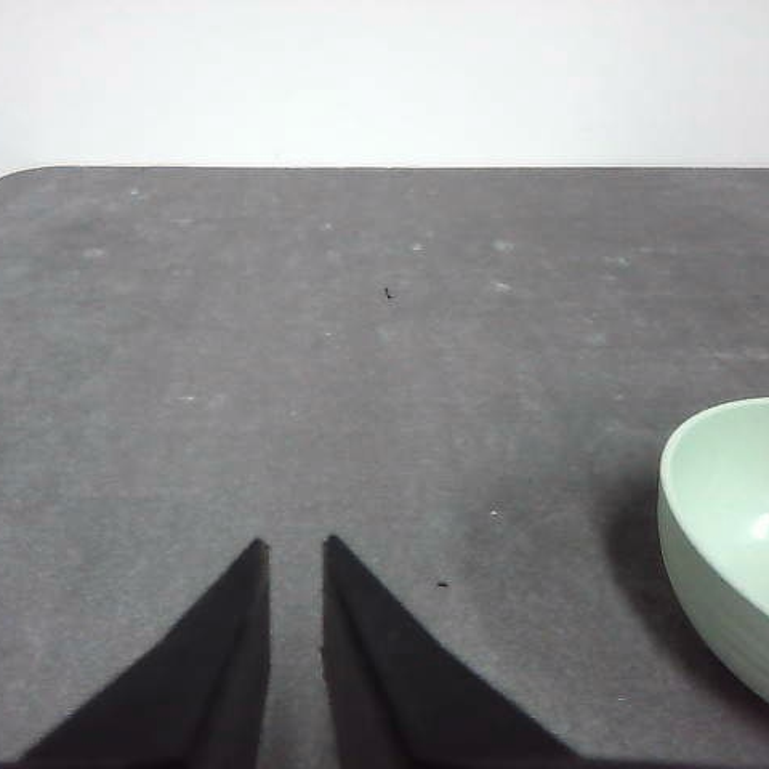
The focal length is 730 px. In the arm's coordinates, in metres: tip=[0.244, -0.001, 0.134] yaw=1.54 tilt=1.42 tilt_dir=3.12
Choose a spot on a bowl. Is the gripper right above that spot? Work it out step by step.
Bowl: at (740, 537)
Going straight down, the gripper lands: below the image
Gap right in the image ≈ 0.159 m
Gap up in the image ≈ 0.113 m
Image right, in the arm's axes = (cos(yaw), sin(yaw)) = (cos(1.54), sin(1.54)) = (0.031, 1.000)
Image up, in the arm's axes = (-sin(yaw), cos(yaw)) = (-1.000, 0.031)
Move = gap right × image right + gap up × image up = 0.159 × (0.031, 1.000) + 0.113 × (-1.000, 0.031) = (-0.108, 0.163) m
Target = tip + move = (0.244, -0.001) + (-0.108, 0.163) = (0.136, 0.162) m
Distance to move = √((-0.108)² + 0.163²) = 0.196 m
Lined up (within 0.02 m)? 0.196 ≥ 0.02, so no
